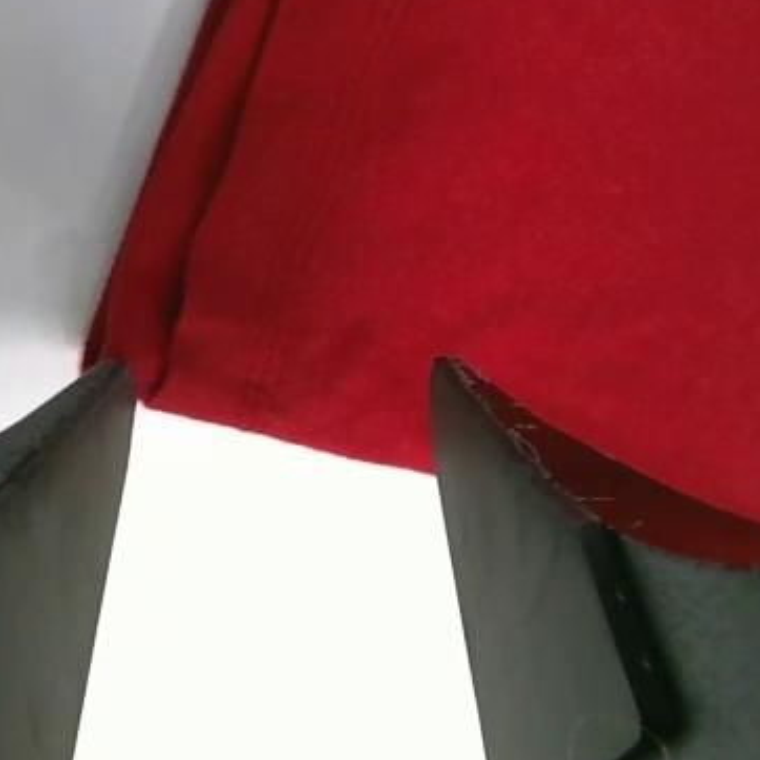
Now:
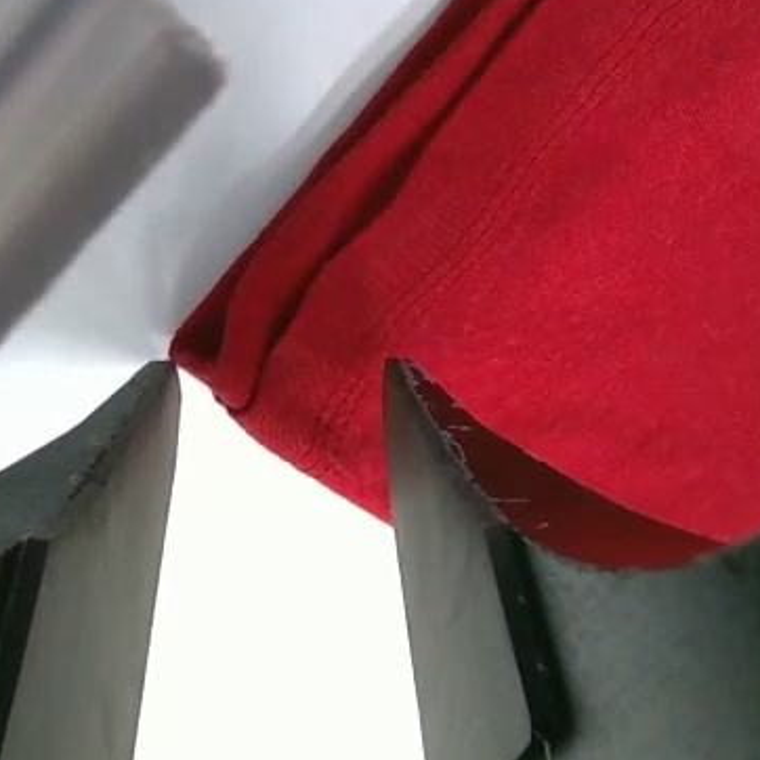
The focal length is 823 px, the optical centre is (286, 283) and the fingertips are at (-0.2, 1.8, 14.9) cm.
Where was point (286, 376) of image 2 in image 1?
[197, 348]
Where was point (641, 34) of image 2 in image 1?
out of view
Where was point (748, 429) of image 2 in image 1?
[689, 271]
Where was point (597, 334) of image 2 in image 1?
[495, 224]
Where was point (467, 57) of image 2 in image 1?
[253, 6]
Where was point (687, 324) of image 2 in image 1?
[586, 188]
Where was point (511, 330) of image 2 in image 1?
[405, 244]
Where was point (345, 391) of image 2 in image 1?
[267, 349]
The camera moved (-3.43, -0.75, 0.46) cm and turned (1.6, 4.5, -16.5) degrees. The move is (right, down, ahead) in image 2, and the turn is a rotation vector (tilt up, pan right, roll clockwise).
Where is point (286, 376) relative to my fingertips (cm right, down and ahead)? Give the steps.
Same point in image 1: (197, 348)
Lens distortion: small
Corrected for the turn = (197, 348) rotated by (-1.6, -4.5, 16.5) degrees = (113, 334)
Parallax in x = 113 - 286 = -173 px
Pixels from centre = 113 - 286 = -173 px
Depth = (focal length × move right - pixels from centre × move ahead) / parallax = (823 × (-3.43) - (-173) × 0.46) / (-173) = (-2822.89 - (-79.58)) / (-173) = -2743.31 / (-173) = 15.9 cm
Right of the camera = (x - centre x) × depth / focal length = (286 - 286) × 15.9 / 823 = 0.0 cm
Down from the camera = (y - centre y) × depth / focal length = (376 - 283) × 15.9 / 823 = 1.8 cm
Offset = (right, down, depth) - fingertips = (0.0, 1.8, 15.9) - (-0.2, 1.8, 14.9) = (0.2, 0.0, 1.0) cm
Between the fingers? maybe
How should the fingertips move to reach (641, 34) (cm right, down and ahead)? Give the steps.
Same point in image 1: out of view, so can't triangulate
Depth ≈ 14.5 cm
Right of the camera = (x - centre x) × depth / focal length = (641 - 286) × 14.5 / 823 = 6.3 cm
Down from the camera = (y - centre y) × depth / focal length = (34 - 283) × 14.5 / 823 = -4.4 cm
Offset = (right, down, depth) - fingertips = (6.3, -4.4, 14.5) - (-0.2, 1.8, 14.9) = (6.5, -6.2, -0.4) cm
Between the fingers? no
